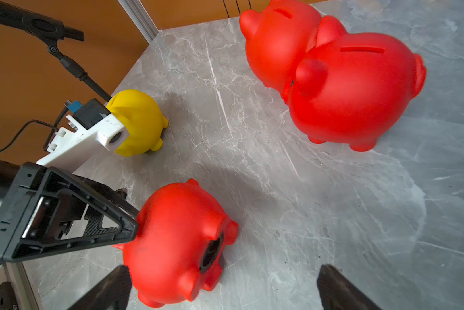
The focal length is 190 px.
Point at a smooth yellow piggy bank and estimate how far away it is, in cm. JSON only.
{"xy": [132, 106], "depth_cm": 32.5}
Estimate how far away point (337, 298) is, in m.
0.08
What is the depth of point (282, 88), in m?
0.29
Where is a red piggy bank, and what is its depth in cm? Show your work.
Location: (359, 77)
Endpoints: (300, 61), (401, 115)
Size in the image = sqrt((401 - 300)**2 + (115 - 61)**2) = 115 px
Actual size ~ 10.3 cm
Distance from the camera = focal length * actual size / size in the image = 190 * 10.3 / 115 = 17.0 cm
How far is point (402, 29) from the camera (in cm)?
27.7
